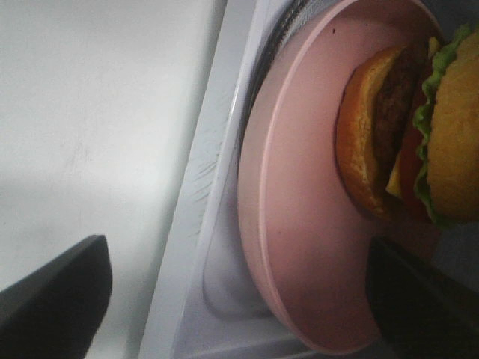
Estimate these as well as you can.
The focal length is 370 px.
[request] How far forward until the jaws are level with the burger at [406, 145]? Use cm. A rough figure will do. Return JSON.
[reply] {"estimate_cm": 8}
[request] In the robot's wrist image, does the tool tip move up or down to aim at the burger at [406, 145]? Return JSON.
[reply] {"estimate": "up"}
[request] So is the pink plate at [307, 235] left of the fingers, or right of them? Return JSON.
[reply] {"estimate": "right"}
